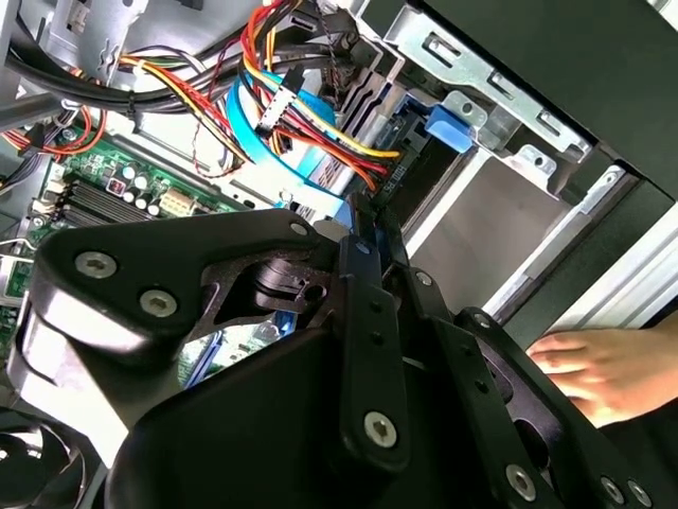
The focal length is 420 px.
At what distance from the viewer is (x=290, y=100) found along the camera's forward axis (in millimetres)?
132

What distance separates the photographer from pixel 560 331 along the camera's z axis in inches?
16.02

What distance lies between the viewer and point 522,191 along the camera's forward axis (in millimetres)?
217

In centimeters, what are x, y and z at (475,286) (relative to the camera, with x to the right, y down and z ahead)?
(7.4, 1.8, 22.4)

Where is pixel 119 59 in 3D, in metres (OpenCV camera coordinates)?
(-0.114, -0.101, 0.217)

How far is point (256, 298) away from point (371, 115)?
0.101 metres

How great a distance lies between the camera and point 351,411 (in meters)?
0.066

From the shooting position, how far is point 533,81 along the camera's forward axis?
0.128 metres

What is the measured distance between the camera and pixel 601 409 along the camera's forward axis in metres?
0.382

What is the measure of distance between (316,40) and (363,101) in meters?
0.039

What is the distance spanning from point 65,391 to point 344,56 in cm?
20.9

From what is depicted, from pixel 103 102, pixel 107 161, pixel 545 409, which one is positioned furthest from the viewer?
pixel 107 161

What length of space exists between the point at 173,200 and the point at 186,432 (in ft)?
0.833

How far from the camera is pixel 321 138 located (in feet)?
0.477

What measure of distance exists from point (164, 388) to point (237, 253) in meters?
0.032

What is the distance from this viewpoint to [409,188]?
0.531 ft

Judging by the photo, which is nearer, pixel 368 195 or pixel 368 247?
pixel 368 247

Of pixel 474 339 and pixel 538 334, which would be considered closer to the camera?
pixel 474 339

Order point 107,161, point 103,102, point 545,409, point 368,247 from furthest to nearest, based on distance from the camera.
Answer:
point 107,161 > point 103,102 > point 368,247 > point 545,409

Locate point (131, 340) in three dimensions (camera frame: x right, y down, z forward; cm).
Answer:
(-3.3, 1.4, 6.6)

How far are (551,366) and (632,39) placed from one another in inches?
13.18

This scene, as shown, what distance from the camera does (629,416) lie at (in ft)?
1.277

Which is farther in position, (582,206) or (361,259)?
(582,206)
